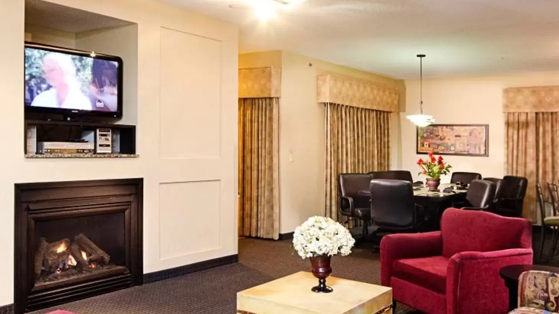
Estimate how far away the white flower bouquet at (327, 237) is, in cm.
291.8
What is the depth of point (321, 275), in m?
2.943
